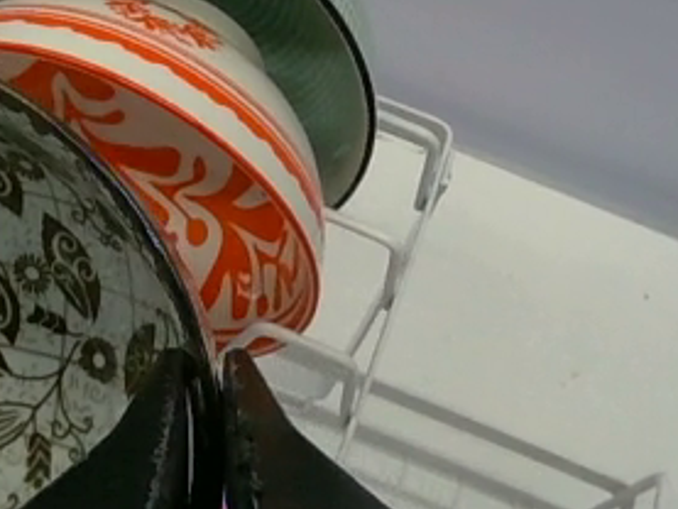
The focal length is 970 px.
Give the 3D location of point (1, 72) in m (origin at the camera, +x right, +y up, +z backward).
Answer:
(-0.068, 0.037, -0.186)

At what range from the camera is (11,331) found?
17.7cm

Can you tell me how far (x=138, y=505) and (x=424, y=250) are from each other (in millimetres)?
495

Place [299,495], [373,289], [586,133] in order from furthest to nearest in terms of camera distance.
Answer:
1. [586,133]
2. [373,289]
3. [299,495]

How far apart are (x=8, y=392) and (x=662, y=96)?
468 millimetres

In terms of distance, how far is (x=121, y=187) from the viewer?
143mm

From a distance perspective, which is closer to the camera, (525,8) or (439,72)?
(525,8)

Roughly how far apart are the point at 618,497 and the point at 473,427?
8.4 centimetres

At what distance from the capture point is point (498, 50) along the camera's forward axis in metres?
0.567

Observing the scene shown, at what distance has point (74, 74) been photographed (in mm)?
183

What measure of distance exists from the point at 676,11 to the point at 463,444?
24.9cm

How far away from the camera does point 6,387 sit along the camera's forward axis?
17.9cm

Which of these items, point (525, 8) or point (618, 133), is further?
point (618, 133)

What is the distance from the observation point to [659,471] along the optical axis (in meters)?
0.539

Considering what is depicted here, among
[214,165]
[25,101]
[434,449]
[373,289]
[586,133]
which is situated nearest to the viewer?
[25,101]

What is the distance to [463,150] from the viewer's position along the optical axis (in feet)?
2.052

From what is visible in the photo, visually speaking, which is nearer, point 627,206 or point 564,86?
point 564,86

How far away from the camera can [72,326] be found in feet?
0.570

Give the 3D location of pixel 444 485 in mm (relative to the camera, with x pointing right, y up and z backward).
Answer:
(53, -119, -507)

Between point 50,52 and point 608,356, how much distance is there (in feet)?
1.469

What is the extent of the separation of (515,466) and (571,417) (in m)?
0.046

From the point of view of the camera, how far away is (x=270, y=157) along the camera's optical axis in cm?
19.6

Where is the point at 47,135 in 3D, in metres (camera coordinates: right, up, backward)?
(-0.046, 0.019, -0.147)
